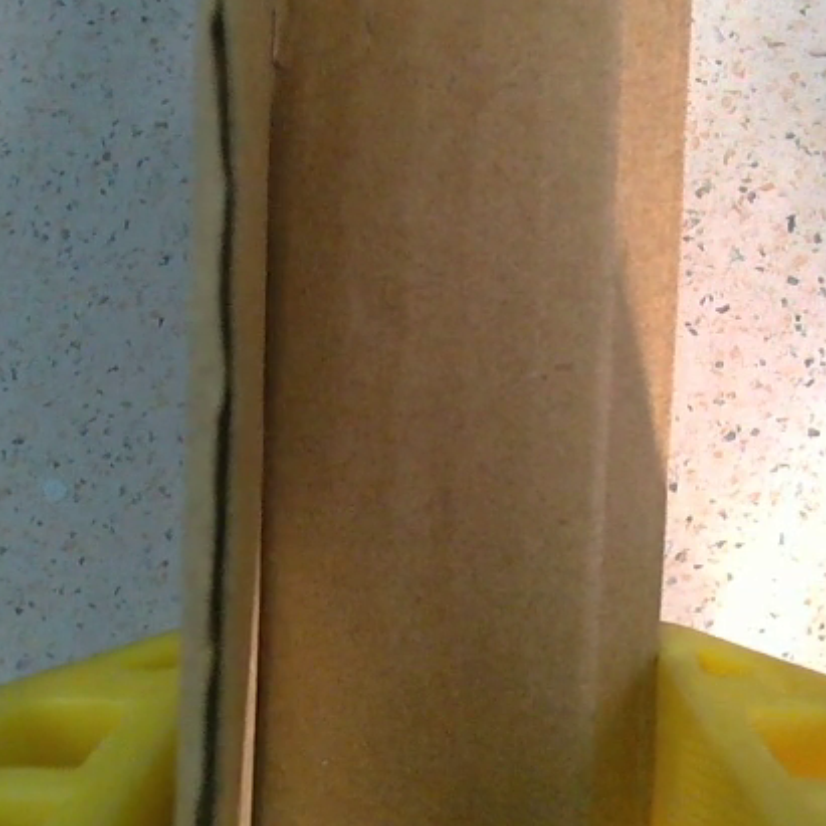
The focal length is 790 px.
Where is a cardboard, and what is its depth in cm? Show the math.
Pixel: (477, 109)
Endpoints: (195, 367), (668, 388)
Span in pixels = √((668 - 195)² + (388 - 367)²) = 473 px
Physical span ≈ 4.3 cm
Depth = focal length × physical span / span in pixels = 790 × 4.3 / 473 = 7.2 cm
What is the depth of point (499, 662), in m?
0.071
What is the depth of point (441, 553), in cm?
7.1
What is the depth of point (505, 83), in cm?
6.9
